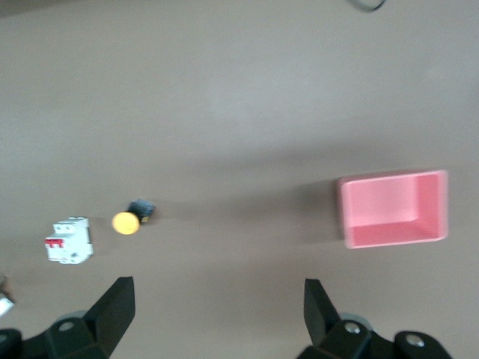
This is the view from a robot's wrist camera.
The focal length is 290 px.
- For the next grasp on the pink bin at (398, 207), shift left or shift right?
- Right!
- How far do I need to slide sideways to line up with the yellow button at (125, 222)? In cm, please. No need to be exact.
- 18 cm to the left or so.
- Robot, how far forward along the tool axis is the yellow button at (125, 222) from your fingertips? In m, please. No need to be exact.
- About 0.30 m along the axis.
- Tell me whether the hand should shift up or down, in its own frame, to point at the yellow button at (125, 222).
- Move down.
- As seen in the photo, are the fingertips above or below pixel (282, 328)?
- The fingertips appear above pixel (282, 328) in the photo.
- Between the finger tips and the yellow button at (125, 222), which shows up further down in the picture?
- The finger tips are further down in the picture.
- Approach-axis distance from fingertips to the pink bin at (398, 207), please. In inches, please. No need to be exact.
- Looks like 13 in.
